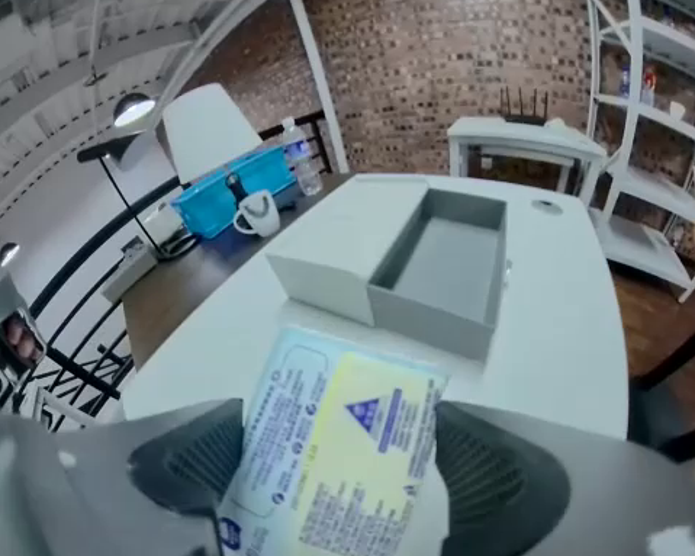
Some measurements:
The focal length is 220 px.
Query: So how far is the box @ (447,262) from the spot at pixel (517,338)? In centimetres, please. A rough figure will do.
Result: 14
Query: So how far is the spot at pixel (518,198) from the spot at pixel (350,257)? In centimetres, please. A rough figure will do.
Result: 42
Query: So how far is the spot at pixel (536,225) from the spot at pixel (337,260)? In centimetres, please. A rough figure will do.
Result: 36
Query: So how far is the spot at pixel (244,314) from the spot at pixel (511,230)? In centimetres, please. A rough figure will do.
Result: 46
Query: Is the spot at pixel (337,260) nearer to the camera than the box @ (447,262), or the other way round?
Result: spot at pixel (337,260)
Query: Need depth of the spot at pixel (536,225) from the camera. In centimetres, please. A rough figure will do.
Result: 32
Query: how much further back is the spot at pixel (518,198) compared to the spot at pixel (511,230)
In centimetres, please. A rough figure will do.
Result: 7
